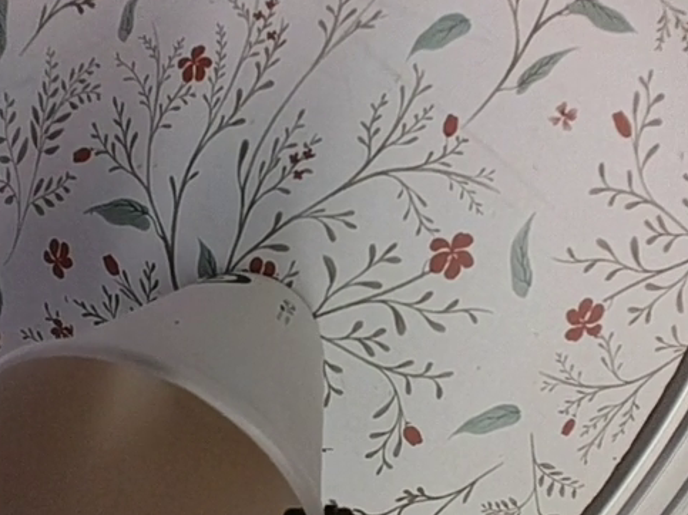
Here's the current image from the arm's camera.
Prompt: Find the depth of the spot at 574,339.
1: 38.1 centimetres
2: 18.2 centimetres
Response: 2

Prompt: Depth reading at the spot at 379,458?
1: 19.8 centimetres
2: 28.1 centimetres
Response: 1

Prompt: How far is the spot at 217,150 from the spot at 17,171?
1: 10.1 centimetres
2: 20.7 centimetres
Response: 1

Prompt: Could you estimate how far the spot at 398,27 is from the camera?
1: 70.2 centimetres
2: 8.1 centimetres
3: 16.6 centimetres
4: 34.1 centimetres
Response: 3

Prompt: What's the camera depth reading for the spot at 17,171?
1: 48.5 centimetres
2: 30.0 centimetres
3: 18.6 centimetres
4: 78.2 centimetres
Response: 3

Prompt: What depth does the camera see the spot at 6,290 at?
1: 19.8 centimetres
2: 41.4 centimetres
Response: 1

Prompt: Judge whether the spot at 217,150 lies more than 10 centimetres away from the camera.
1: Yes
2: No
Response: 1

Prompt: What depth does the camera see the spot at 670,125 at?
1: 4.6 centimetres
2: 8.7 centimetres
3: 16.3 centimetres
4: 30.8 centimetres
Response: 3

